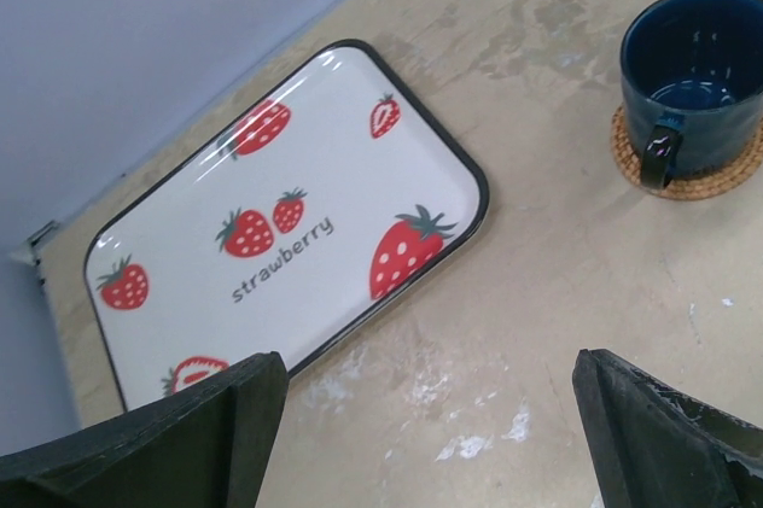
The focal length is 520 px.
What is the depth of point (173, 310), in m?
0.47
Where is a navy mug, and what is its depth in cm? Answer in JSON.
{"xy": [705, 42], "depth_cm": 33.6}
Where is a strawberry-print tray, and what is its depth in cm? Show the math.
Location: (325, 202)
Edges: (114, 373), (430, 115)
Apparent size = √((430 − 114)² + (373 − 115)²) = 408 px
True size ≈ 35.7 cm
Distance from the camera = focal length × true size / apparent size = 520 × 35.7 / 408 = 45.5 cm
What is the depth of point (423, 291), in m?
0.40
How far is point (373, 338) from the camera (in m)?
0.40
